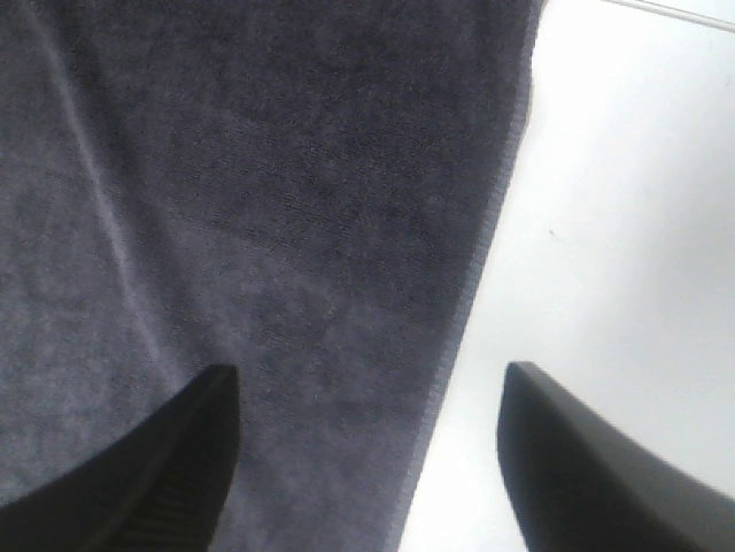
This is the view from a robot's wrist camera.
Operator: How far is the towel at (265, 230) from my fingertips?
Robot: 12.6 centimeters
